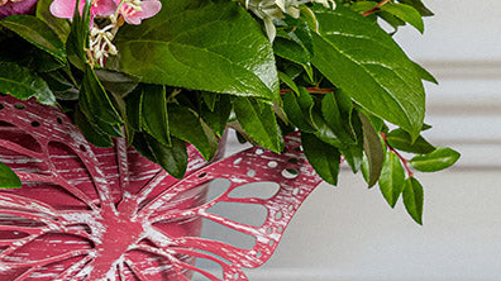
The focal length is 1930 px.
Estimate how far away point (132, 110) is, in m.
0.683
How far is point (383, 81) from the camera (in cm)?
68.5
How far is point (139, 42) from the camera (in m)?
0.668
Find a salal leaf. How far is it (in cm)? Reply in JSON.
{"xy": [201, 49], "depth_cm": 65.6}
